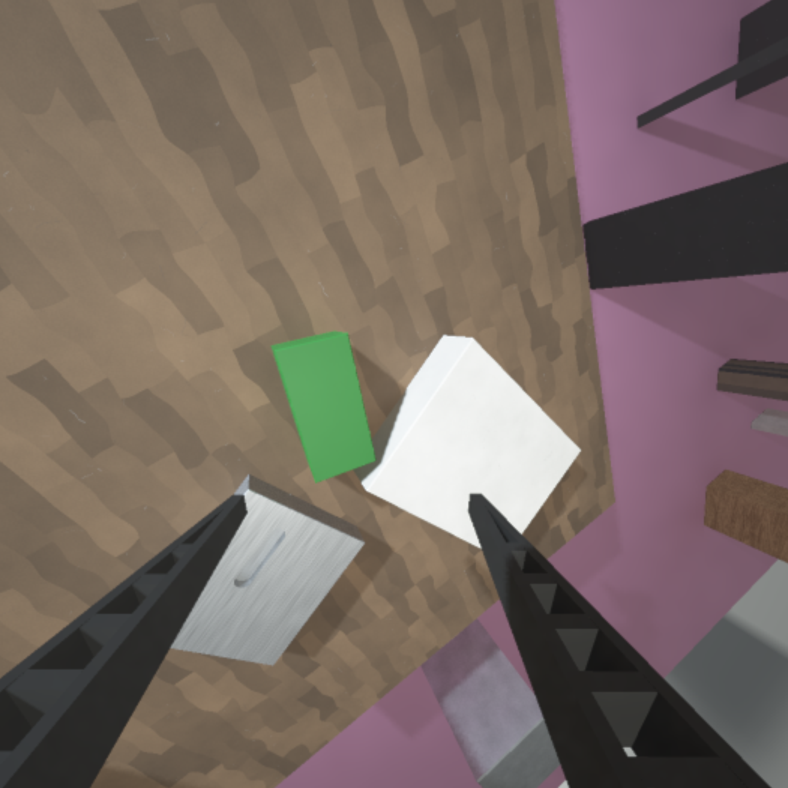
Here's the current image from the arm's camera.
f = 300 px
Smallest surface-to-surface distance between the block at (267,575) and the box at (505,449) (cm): 4
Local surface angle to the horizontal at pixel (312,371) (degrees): 0
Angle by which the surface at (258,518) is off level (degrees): 0
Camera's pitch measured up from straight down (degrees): 28
